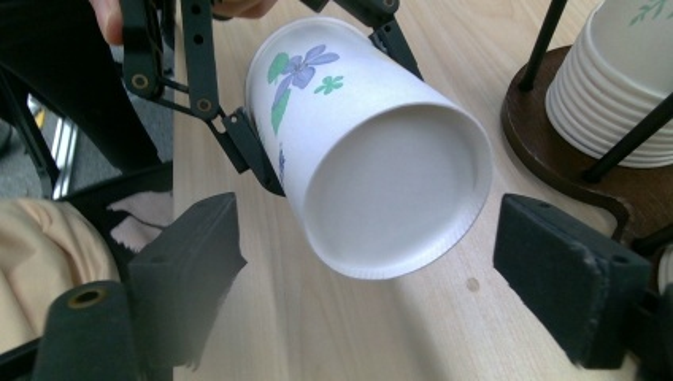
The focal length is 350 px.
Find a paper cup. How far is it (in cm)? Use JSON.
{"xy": [376, 148], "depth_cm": 8.2}
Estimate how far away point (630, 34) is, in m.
0.13
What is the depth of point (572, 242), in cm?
6.9
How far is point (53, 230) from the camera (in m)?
0.26
